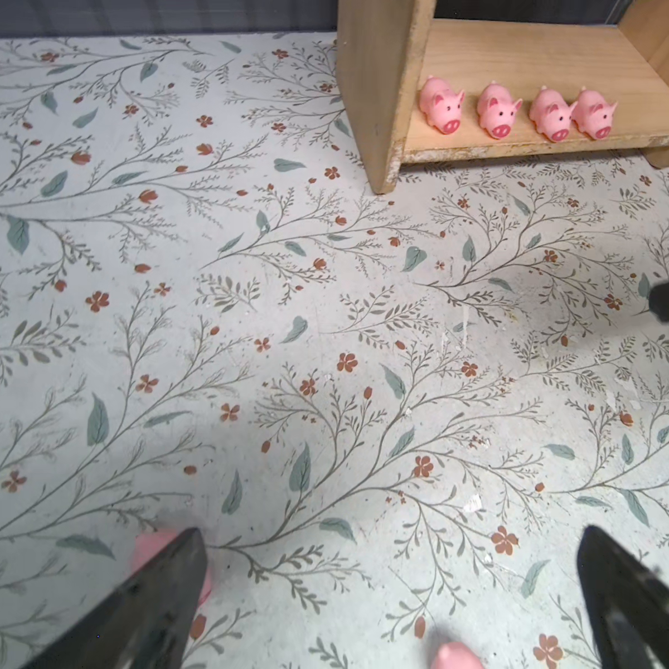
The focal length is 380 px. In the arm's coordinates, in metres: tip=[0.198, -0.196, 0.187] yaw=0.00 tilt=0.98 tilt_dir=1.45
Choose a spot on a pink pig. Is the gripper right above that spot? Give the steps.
Pink pig: pixel (496, 107)
Where the gripper would land: (342, 555)
Offset right in the image ≈ 0.115 m
Offset up in the image ≈ 0.329 m
Image right, in the arm's axes = (cos(yaw), sin(yaw)) = (cos(0.00), sin(0.00)) = (1.000, 0.000)
Image up, in the arm's axes = (-sin(yaw), cos(yaw)) = (0.000, 1.000)
Move = offset right · image right + offset up · image up = 0.115 · (1.000, 0.000) + 0.329 · (0.000, 1.000) = (0.115, 0.329) m
New position = tip + move = (0.198, -0.196) + (0.115, 0.329) = (0.313, 0.133) m
Length of the move = √(0.115² + 0.329²) = 0.349 m
Lined up (within 0.02 m)? 0.349 ≥ 0.02, so no
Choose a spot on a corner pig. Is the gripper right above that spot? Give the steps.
Corner pig: pixel (592, 115)
Where the gripper would land: (342, 555)
Offset right in the image ≈ 0.219 m
Offset up in the image ≈ 0.350 m
Image right, in the arm's axes = (cos(yaw), sin(yaw)) = (cos(0.00), sin(0.00)) = (1.000, 0.000)
Image up, in the arm's axes = (-sin(yaw), cos(yaw)) = (0.000, 1.000)
Move = offset right · image right + offset up · image up = 0.219 · (1.000, 0.000) + 0.350 · (0.000, 1.000) = (0.219, 0.350) m
New position = tip + move = (0.198, -0.196) + (0.219, 0.350) = (0.417, 0.154) m
Length of the move = √(0.219² + 0.350²) = 0.413 m
Lined up (within 0.02 m)? 0.413 ≥ 0.02, so no
